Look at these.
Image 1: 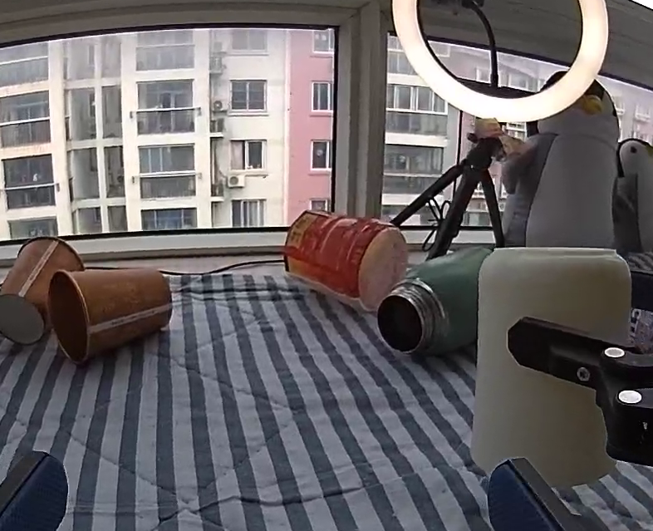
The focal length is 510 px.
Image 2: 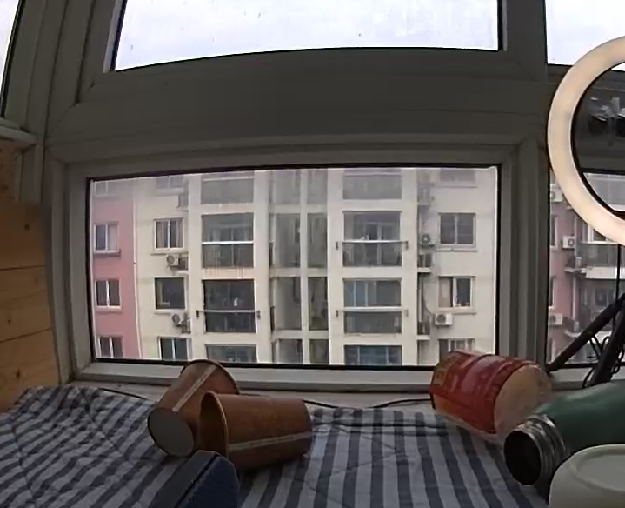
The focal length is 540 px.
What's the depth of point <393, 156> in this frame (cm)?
70.9 cm.
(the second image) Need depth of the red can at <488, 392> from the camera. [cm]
44.8 cm.
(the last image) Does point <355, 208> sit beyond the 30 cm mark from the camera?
Yes.
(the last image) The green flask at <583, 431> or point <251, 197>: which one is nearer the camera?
The green flask at <583, 431>.
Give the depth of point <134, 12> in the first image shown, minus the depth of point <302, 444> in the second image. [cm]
10.8 cm.
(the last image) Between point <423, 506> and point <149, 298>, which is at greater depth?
Point <149, 298>.
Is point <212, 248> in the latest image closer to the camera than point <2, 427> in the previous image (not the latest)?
No.
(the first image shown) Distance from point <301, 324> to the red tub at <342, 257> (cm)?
7.1 cm.
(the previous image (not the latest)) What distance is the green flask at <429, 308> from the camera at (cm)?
37.7 cm.
